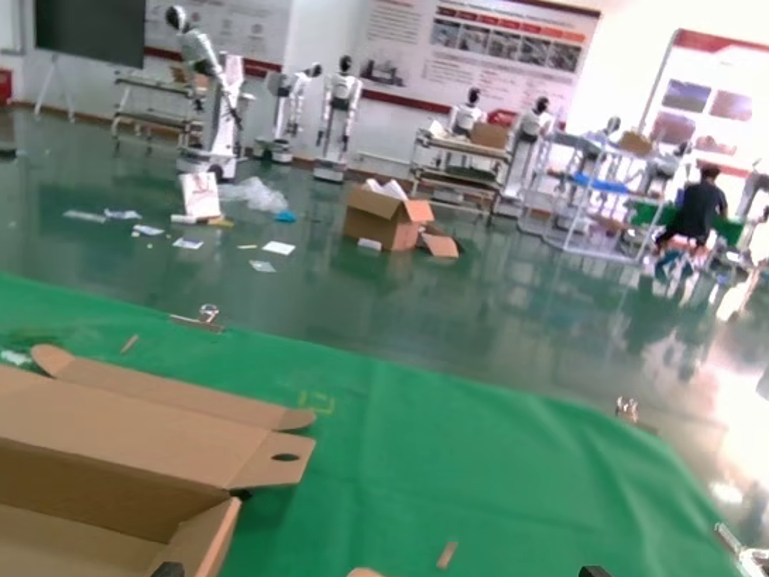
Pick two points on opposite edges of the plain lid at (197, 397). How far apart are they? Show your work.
Real size ≈ 29.1 cm
Edges: (31, 356), (306, 425)
Apparent size = √((306 - 31)² + (425 - 356)²) = 284 px
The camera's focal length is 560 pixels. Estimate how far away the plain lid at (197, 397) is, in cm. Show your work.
Distance = focal length · real size / apparent size = 560 · 29.1 / 284 = 57.4 cm
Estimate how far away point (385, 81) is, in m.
5.911
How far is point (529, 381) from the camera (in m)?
2.757
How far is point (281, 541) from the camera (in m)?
0.423
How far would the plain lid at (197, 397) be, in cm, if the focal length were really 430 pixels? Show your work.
Distance = focal length · real size / apparent size = 430 · 29.1 / 284 = 44.1 cm
